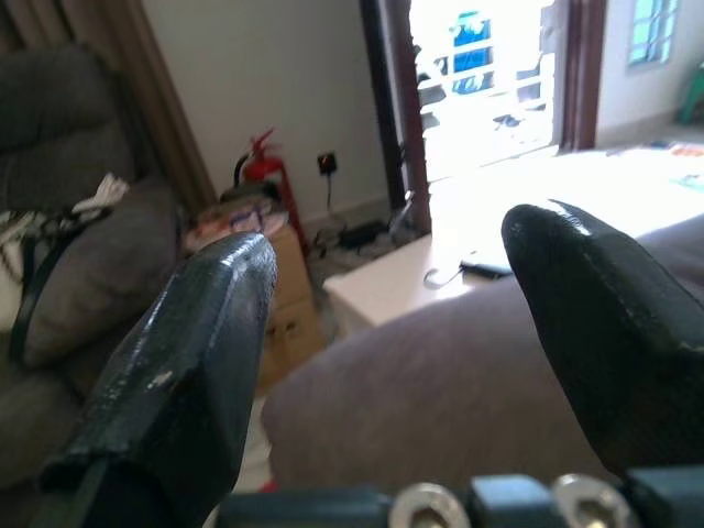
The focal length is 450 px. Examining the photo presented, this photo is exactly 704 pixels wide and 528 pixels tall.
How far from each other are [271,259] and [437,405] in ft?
0.96

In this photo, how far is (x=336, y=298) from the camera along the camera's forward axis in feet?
3.06

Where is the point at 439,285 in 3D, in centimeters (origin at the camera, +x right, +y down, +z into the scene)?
(17.4, 5.2, 86.4)

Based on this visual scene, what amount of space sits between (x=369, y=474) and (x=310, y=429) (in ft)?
0.20

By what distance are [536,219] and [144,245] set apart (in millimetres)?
822

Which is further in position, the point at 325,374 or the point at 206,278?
the point at 325,374

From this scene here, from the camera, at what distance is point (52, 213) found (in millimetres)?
1008

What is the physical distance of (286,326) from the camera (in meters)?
1.10

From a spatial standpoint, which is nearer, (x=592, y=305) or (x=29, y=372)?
(x=592, y=305)

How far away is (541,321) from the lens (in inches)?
3.57

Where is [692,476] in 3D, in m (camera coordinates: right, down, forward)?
(0.043, 0.027, 0.055)

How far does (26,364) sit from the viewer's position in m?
0.77

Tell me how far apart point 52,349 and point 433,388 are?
69.5cm

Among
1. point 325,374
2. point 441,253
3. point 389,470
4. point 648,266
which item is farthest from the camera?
point 441,253

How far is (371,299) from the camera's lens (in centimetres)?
87.1

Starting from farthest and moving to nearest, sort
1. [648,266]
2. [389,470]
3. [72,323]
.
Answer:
[72,323], [389,470], [648,266]

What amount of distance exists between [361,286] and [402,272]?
0.09 m

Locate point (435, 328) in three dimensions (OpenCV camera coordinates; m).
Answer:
(0.081, 0.066, 0.422)

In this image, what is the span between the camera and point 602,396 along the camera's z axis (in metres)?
0.07

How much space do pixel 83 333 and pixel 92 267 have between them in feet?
0.37

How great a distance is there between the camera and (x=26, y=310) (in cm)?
76.2

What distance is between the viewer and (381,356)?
0.40m

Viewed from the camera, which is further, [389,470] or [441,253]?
[441,253]
